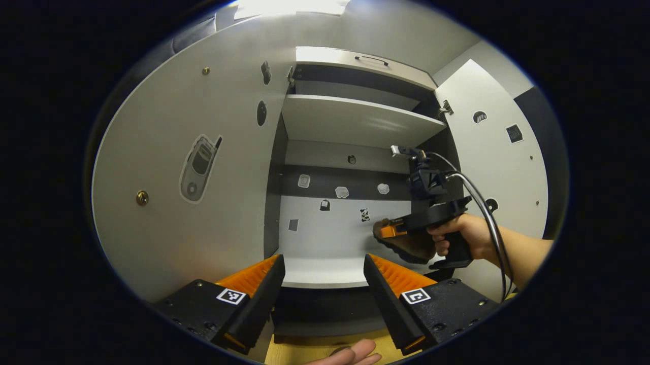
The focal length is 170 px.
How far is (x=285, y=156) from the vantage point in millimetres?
525

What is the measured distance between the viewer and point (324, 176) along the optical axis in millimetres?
545

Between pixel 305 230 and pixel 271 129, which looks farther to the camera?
pixel 305 230

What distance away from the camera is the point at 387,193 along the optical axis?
21.98 inches

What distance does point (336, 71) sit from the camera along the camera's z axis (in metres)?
0.365

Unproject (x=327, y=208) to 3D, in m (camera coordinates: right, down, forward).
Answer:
(0.009, 0.086, 0.533)

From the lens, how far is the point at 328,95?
0.490 metres

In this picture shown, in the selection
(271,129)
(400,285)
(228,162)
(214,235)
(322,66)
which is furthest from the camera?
(322,66)

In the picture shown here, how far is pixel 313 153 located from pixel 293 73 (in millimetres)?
316

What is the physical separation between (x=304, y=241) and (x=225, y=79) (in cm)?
52.5

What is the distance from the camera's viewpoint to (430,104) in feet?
1.311

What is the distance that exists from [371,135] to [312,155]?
21.5 centimetres

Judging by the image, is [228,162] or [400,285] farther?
[228,162]

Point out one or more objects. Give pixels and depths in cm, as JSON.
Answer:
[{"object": "shelf", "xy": [325, 271], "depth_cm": 32.2}]

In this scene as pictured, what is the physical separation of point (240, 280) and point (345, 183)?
488 mm

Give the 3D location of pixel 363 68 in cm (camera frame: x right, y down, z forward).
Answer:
(11.1, -38.4, 34.4)

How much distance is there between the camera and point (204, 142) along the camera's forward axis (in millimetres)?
89

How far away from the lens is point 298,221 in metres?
0.519
